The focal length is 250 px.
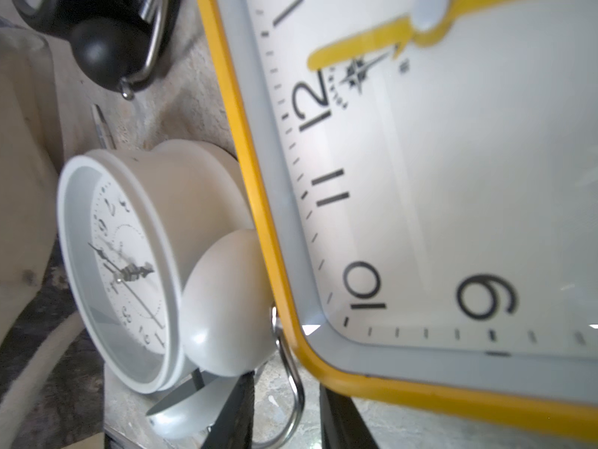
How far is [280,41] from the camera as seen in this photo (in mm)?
71

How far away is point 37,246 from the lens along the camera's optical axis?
174 mm

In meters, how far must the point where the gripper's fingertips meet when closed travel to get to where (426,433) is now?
0.06

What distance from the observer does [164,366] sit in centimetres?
9.0

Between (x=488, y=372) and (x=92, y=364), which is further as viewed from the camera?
(x=92, y=364)

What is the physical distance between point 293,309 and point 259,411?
0.385 feet

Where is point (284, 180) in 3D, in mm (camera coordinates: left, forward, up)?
(5, 74, 12)

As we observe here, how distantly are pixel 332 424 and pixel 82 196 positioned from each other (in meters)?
0.14

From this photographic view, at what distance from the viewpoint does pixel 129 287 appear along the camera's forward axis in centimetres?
12.0

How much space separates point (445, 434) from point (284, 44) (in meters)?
0.14

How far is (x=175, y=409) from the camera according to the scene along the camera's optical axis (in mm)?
105

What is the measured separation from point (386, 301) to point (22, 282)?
0.781 ft

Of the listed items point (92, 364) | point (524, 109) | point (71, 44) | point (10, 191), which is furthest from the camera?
point (92, 364)

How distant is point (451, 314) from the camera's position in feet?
0.21

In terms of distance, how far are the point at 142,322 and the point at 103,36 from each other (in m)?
0.12

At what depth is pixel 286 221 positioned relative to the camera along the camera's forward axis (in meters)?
0.07

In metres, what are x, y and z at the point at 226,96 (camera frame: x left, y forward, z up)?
(0.019, 0.067, 0.031)

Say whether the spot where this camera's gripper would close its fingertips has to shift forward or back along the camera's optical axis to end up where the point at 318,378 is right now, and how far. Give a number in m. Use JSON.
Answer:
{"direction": "back", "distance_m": 0.025}

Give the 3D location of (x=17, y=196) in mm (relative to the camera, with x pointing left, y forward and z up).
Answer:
(190, 162, 17)

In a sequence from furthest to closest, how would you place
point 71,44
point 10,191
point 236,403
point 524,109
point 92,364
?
point 92,364 → point 10,191 → point 71,44 → point 236,403 → point 524,109

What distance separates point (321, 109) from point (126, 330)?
0.479 ft

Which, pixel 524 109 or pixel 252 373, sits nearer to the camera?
pixel 524 109

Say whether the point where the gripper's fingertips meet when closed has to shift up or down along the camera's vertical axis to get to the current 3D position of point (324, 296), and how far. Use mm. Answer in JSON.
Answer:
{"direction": "up", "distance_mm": 33}

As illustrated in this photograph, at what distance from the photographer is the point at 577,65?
0.05m

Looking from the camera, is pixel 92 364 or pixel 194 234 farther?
pixel 92 364

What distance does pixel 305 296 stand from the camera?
0.245 ft

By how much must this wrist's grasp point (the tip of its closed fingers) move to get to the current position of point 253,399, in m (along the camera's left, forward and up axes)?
(0.013, -0.009, -0.001)
